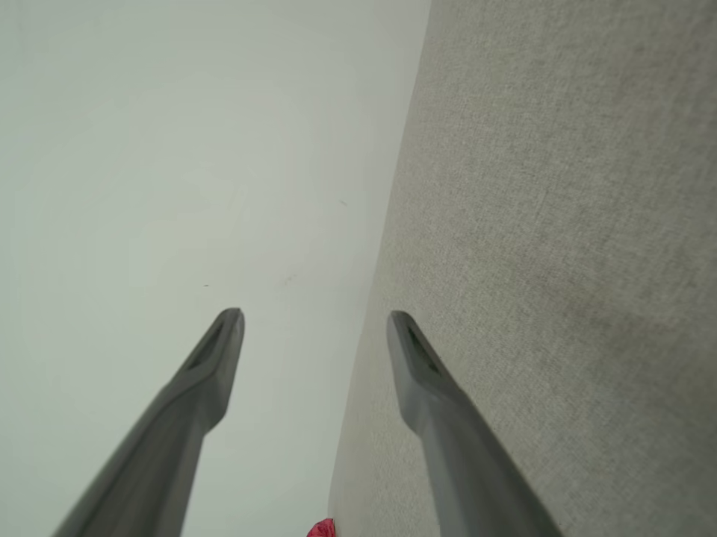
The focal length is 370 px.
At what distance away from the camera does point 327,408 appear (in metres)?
0.87

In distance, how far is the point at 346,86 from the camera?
0.56 metres

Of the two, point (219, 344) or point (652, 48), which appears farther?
point (652, 48)

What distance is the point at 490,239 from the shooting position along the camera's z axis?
0.618ft

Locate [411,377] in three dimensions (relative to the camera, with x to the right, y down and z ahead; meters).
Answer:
(0.012, 0.025, 0.085)

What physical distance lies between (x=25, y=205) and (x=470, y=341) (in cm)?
70.4

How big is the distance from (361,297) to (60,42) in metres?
0.63

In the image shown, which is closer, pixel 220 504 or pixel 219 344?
pixel 219 344

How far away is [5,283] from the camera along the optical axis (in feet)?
1.90

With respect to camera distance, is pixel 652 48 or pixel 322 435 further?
pixel 322 435

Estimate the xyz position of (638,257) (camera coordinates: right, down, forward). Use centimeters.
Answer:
(8.3, -0.3, 11.7)

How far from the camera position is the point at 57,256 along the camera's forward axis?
582 millimetres

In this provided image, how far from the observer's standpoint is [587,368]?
0.426 feet

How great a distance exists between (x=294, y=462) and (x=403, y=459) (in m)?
0.80

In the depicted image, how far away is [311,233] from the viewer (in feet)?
2.16

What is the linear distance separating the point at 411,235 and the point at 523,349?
0.472ft

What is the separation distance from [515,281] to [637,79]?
0.272ft

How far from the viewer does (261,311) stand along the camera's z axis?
71.4cm

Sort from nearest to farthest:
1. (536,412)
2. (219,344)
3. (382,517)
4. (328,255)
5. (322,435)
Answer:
(219,344), (536,412), (382,517), (328,255), (322,435)

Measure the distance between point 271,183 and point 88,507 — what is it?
589 mm

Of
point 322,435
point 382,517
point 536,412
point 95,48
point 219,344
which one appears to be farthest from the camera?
point 322,435

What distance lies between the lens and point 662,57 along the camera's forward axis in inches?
4.48

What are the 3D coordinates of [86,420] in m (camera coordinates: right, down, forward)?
(-0.614, 0.345, 0.756)
